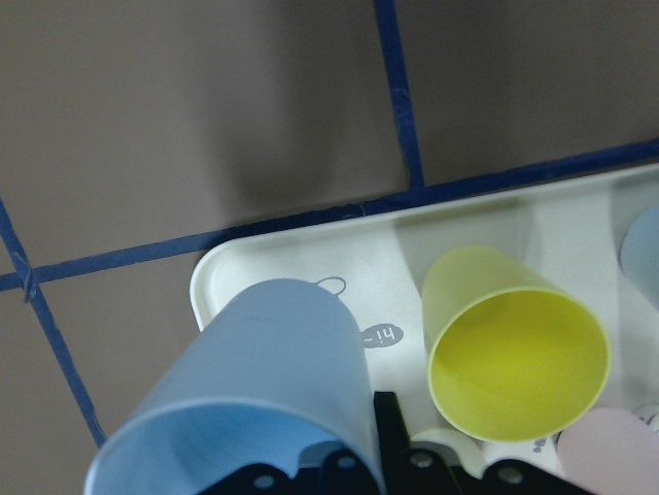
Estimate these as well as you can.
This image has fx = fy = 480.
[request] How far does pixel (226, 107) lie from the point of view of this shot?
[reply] 25.2 centimeters
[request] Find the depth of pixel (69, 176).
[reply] 26.6 centimeters
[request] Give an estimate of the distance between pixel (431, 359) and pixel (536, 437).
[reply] 6.0 centimeters
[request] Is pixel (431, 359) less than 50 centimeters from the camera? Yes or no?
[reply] yes
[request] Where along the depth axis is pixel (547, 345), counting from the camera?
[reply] 22.9 centimeters
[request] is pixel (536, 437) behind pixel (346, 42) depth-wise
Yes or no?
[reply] no
